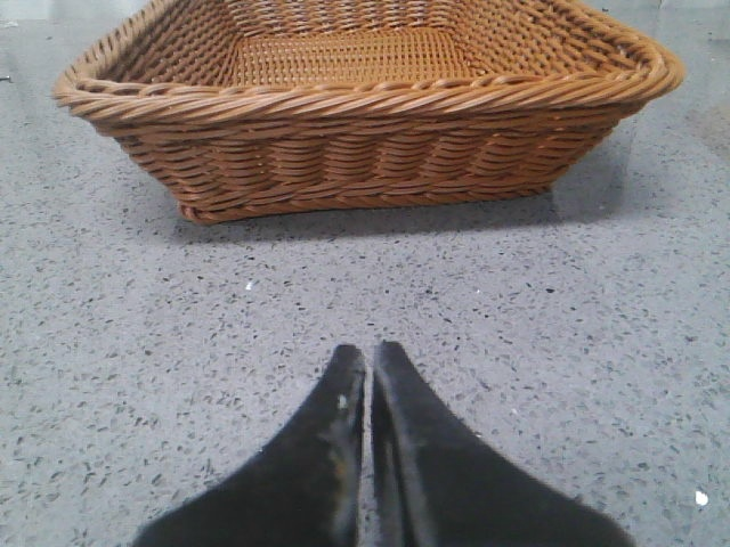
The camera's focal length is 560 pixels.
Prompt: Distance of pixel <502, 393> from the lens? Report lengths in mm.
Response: 171 mm

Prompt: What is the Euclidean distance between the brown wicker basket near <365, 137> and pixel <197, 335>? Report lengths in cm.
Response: 9.4 cm

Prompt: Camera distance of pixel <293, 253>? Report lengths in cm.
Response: 23.2 cm

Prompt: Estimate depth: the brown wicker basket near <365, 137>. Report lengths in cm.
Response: 21.2 cm

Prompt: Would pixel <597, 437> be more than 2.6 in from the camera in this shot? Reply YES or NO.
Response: YES

